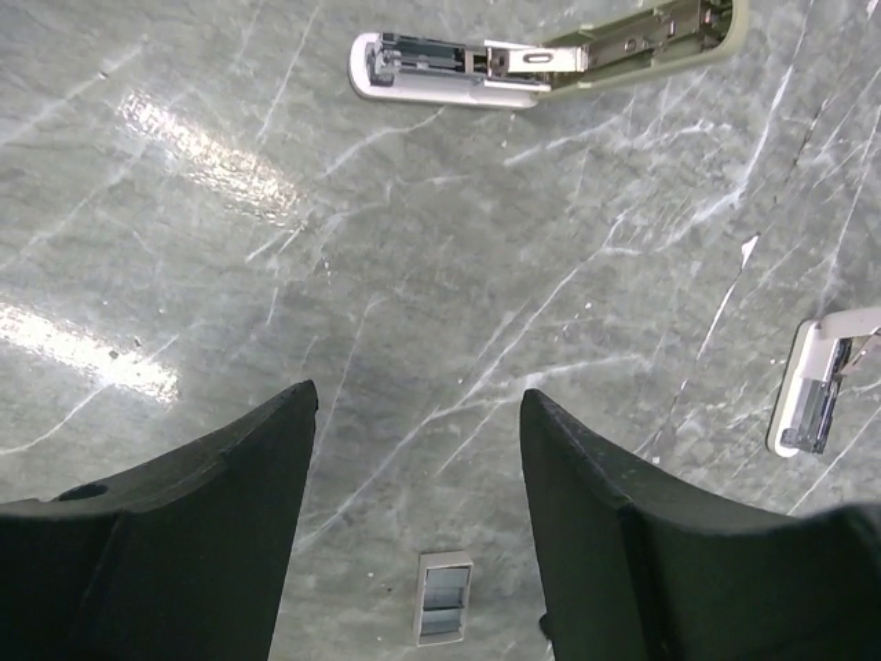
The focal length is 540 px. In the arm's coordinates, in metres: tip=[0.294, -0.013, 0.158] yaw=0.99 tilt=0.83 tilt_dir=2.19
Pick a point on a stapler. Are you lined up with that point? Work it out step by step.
Stapler: pixel (833, 344)
Going straight down, the gripper lands at: (328, 335)
Gap right in the picture ≈ 0.352 m
Gap up in the picture ≈ -0.015 m
Picture right, in the arm's axes = (cos(yaw), sin(yaw)) = (cos(0.99), sin(0.99)) = (0.549, 0.836)
Picture up, in the arm's axes = (-sin(yaw), cos(yaw)) = (-0.836, 0.549)
Move = gap right · picture right + gap up · picture up = 0.352 · (0.549, 0.836) + (-0.015) · (-0.836, 0.549) = (0.206, 0.286) m
Target = tip + move = (0.294, -0.013) + (0.206, 0.286) = (0.500, 0.273) m
Distance to move = √(0.206² + 0.286²) = 0.352 m
Lined up (within 0.02 m)? 0.352 ≥ 0.02, so no
